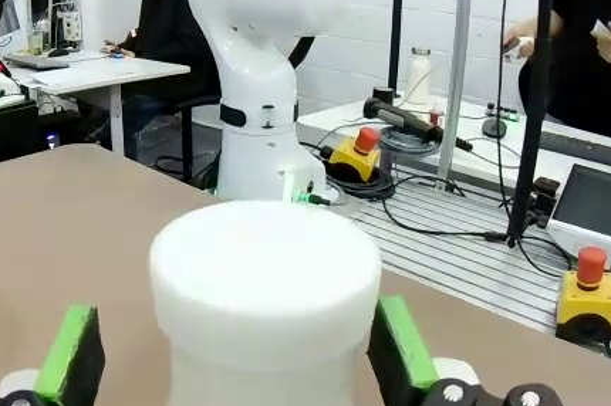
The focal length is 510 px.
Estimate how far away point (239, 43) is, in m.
0.709
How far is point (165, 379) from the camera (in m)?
0.296
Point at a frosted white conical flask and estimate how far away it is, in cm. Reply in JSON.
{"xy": [267, 284], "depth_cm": 9.8}
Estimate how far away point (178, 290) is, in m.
0.098
